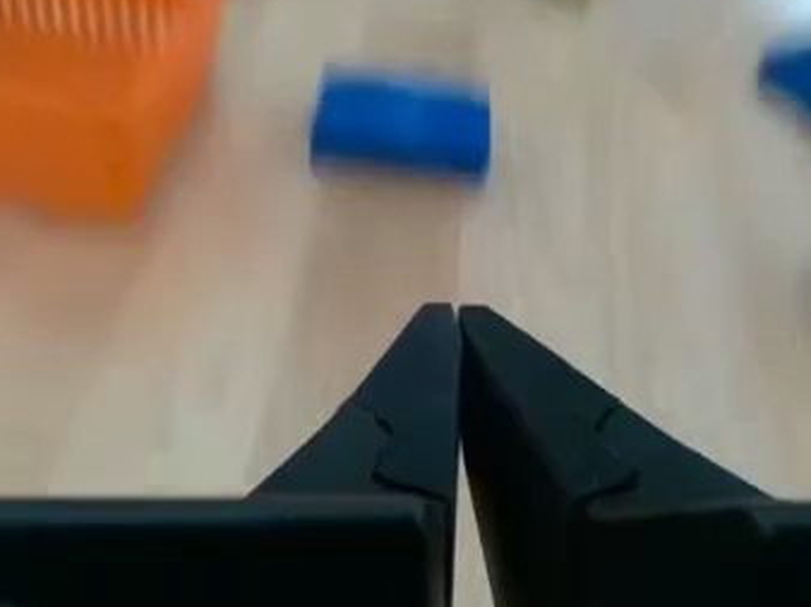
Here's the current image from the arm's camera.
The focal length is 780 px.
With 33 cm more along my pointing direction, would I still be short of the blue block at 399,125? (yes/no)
No.
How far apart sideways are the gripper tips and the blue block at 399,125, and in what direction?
Left by 0.4 cm.
